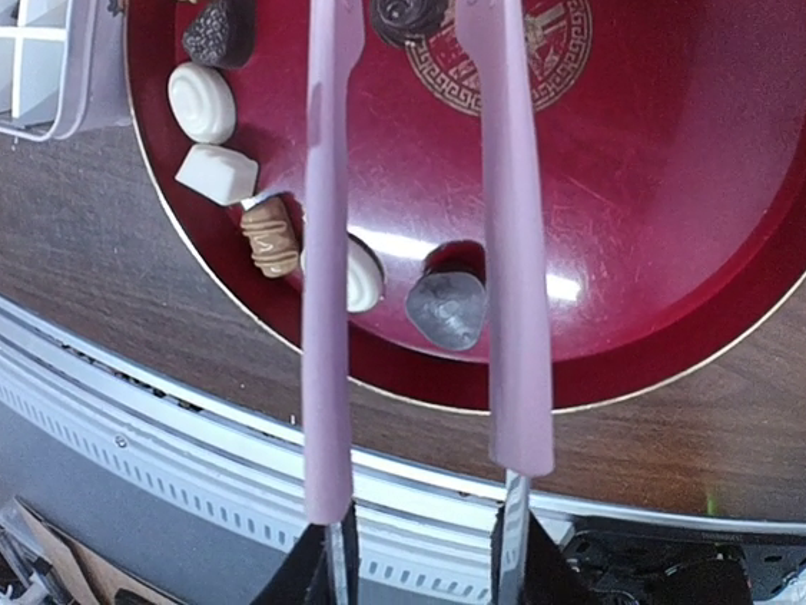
- Suppose the arm on whichever side of the frame is closer handles the red tray at [700, 45]. Is that the right-side arm?
- yes
- Starting at the middle of the photo, does the path to the red tray at [700, 45] head towards or away from the right border?
- towards
